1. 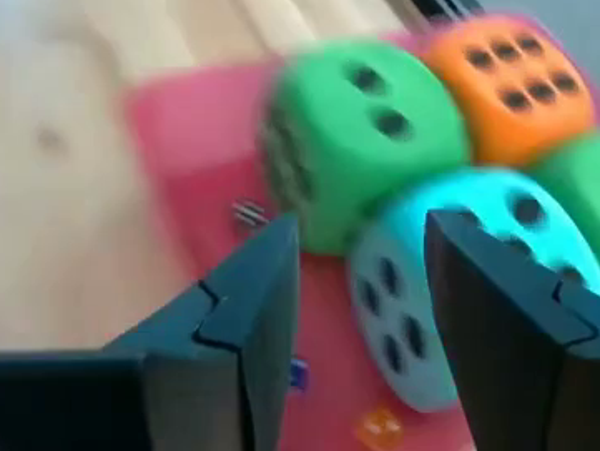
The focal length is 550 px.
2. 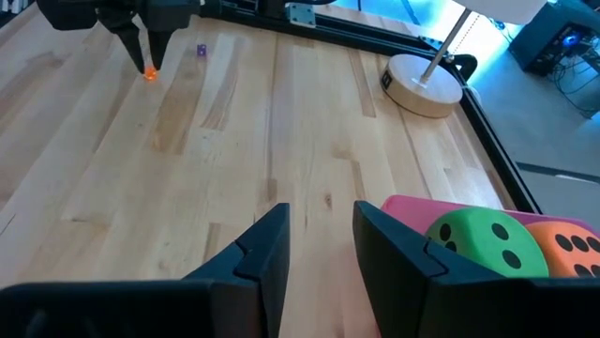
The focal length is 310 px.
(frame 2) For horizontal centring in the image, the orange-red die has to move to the left.
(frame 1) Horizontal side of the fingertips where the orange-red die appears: right
